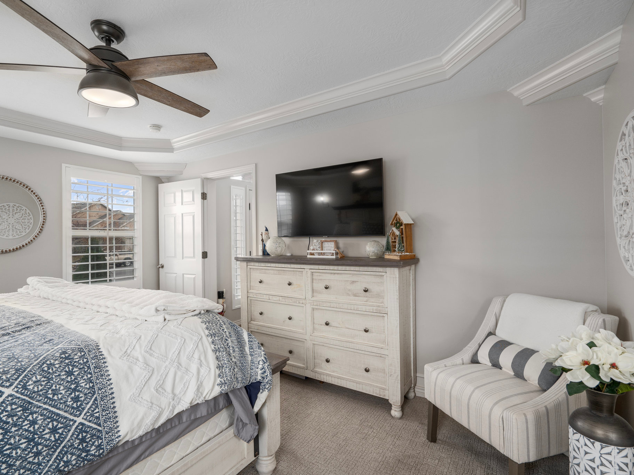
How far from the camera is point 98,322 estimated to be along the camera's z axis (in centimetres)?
151

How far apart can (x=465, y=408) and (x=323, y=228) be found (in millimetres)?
1796

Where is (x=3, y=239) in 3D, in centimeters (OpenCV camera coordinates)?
(-315, 2, 307)

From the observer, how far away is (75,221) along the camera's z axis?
3634 mm

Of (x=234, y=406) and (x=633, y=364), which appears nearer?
(x=633, y=364)

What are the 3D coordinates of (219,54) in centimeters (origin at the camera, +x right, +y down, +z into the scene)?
(-65, -121, 208)

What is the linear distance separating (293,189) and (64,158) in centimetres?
272

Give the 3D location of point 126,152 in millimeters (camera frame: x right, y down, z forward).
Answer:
(-2288, -1016, 3729)

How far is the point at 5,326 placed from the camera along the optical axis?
1.45m

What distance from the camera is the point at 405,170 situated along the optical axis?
9.07 ft

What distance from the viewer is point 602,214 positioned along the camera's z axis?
2147 millimetres

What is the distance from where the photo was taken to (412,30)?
6.22 feet

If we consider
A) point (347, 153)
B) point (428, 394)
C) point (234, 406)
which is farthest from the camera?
point (347, 153)

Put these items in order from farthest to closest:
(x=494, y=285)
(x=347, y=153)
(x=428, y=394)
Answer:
(x=347, y=153) > (x=494, y=285) > (x=428, y=394)

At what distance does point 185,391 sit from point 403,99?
242cm

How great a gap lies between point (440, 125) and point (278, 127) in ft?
4.75

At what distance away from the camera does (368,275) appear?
2.41 metres

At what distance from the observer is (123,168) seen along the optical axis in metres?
4.12

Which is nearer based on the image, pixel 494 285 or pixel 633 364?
pixel 633 364

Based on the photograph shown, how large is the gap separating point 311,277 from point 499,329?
137 centimetres

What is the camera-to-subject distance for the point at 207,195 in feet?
13.7

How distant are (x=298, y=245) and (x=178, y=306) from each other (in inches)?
71.9

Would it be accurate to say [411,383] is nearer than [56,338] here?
No
